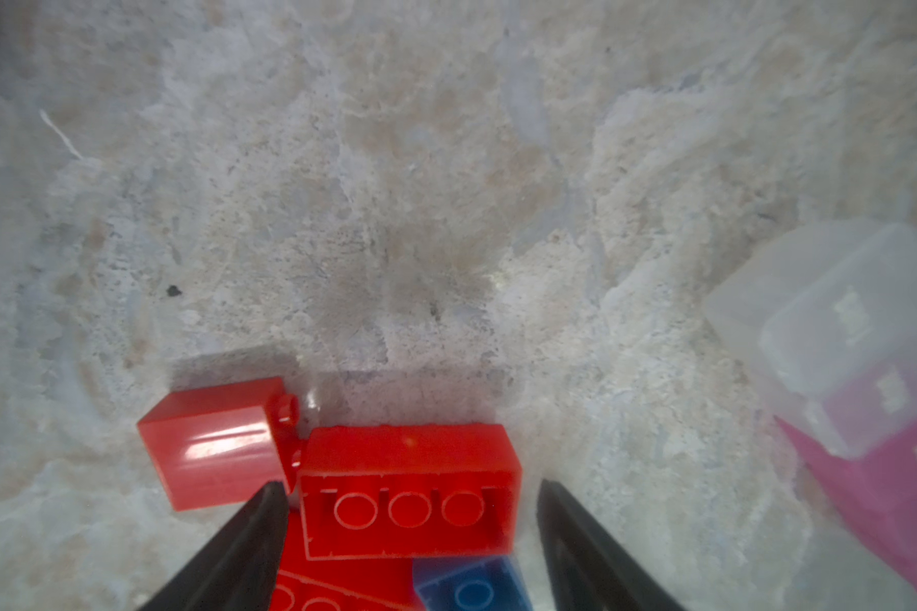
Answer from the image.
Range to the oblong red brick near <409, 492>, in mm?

97 millimetres

